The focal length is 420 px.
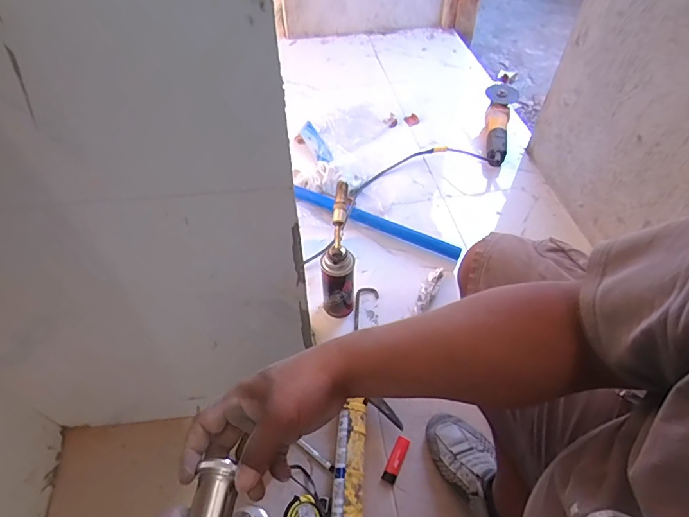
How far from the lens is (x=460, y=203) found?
115.4 centimetres

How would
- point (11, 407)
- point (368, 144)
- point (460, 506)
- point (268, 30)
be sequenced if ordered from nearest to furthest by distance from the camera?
point (268, 30), point (11, 407), point (460, 506), point (368, 144)

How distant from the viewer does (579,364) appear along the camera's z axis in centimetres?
35.4

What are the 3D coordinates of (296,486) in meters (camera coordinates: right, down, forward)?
(-0.081, 0.386, 0.722)

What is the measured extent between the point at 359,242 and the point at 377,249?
5.0 cm

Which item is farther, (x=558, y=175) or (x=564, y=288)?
(x=558, y=175)

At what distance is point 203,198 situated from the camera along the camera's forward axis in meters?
0.400

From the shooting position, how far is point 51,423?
753 mm

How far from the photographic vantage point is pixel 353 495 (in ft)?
2.297

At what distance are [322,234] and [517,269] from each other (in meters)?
0.594

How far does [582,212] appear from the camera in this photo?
112.4 centimetres

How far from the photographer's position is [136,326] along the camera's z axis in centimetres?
55.3

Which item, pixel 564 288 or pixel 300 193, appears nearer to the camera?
pixel 564 288

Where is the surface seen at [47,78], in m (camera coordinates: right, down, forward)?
(-0.211, -0.128, 0.296)

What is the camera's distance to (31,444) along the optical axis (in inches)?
27.41

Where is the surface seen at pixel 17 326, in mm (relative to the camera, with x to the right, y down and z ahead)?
(-401, 83, 515)

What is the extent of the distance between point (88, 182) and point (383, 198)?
873 mm

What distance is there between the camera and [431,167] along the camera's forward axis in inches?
49.16

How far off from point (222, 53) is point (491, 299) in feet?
0.978

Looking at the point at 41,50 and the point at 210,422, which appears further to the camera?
the point at 210,422

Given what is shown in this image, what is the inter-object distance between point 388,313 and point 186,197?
624 millimetres

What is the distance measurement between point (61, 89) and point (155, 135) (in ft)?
0.231

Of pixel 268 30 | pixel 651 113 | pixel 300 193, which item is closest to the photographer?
pixel 268 30
